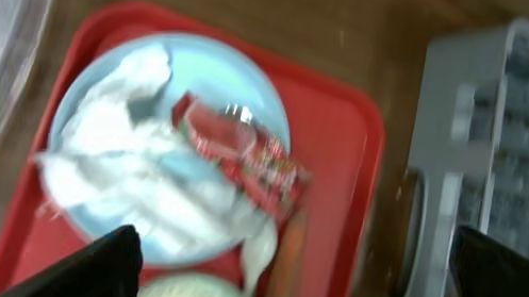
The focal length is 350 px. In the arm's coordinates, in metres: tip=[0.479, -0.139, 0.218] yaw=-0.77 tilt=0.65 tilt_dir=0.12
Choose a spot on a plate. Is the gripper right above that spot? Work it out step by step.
Plate: pixel (240, 79)
Spot straight below the gripper: (188, 169)
Gap right in the picture ≈ 0.044 m
Gap up in the picture ≈ 0.078 m
Picture right, in the arm's axes = (cos(yaw), sin(yaw)) = (cos(-0.77), sin(-0.77)) = (0.718, -0.696)
Picture up, in the arm's axes = (-sin(yaw), cos(yaw)) = (0.696, 0.718)
Move = gap right * picture right + gap up * picture up = 0.044 * (0.718, -0.696) + 0.078 * (0.696, 0.718) = (0.086, 0.025) m
Target = tip + move = (0.479, -0.139) + (0.086, 0.025) = (0.565, -0.114) m
Distance to move = sqrt(0.086^2 + 0.025^2) = 0.090 m
Lined up (within 0.02 m)? 0.090 >= 0.02, so no
